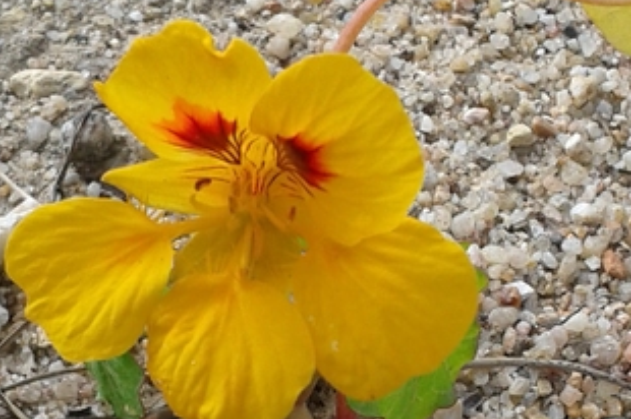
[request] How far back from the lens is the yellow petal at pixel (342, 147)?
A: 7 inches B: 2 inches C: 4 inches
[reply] A: 7 inches
